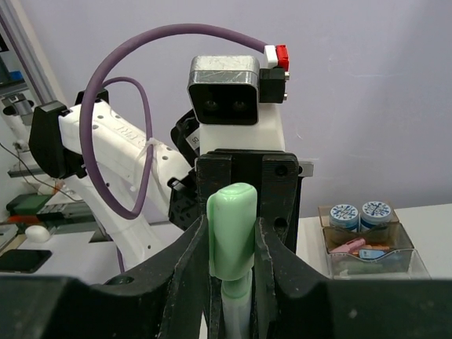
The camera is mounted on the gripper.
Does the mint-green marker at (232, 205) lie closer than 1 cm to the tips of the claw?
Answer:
No
